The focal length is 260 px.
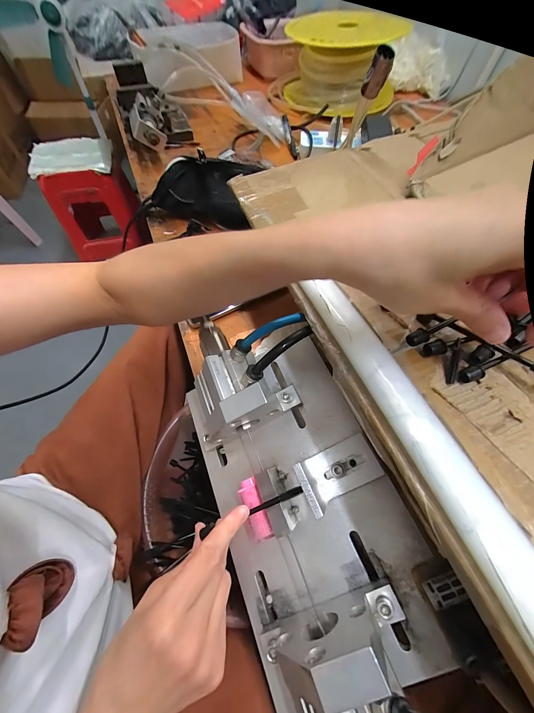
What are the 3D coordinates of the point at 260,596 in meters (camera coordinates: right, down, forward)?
(-0.005, 0.203, 0.216)

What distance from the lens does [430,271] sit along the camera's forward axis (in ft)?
0.366

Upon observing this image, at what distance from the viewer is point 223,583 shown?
0.189 meters

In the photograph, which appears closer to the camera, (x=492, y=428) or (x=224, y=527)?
(x=492, y=428)

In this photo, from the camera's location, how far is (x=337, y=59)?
0.573m

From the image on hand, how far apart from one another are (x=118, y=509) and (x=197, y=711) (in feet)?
0.775

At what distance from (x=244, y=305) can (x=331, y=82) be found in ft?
2.212

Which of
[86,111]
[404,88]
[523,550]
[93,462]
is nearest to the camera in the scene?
[523,550]

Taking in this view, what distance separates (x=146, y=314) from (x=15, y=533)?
0.261 m

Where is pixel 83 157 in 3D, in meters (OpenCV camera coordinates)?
(-0.830, -0.898, 1.155)

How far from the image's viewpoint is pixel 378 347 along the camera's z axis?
0.579ft

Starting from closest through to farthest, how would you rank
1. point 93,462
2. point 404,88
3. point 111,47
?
point 93,462 → point 404,88 → point 111,47

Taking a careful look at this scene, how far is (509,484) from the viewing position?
0.471 ft

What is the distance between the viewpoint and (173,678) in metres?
0.146

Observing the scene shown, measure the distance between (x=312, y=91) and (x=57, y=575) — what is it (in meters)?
1.019

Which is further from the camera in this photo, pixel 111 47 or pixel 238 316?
pixel 111 47

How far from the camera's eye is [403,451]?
0.505 ft

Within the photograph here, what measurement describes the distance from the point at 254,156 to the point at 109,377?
521 millimetres

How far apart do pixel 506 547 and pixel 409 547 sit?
10.0 centimetres

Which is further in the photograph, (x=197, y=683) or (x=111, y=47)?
(x=111, y=47)

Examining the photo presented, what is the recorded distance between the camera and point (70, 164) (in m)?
1.137

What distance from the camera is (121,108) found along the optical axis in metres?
0.666

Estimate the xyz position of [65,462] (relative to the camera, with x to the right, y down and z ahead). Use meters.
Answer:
(-0.292, 0.153, 0.370)
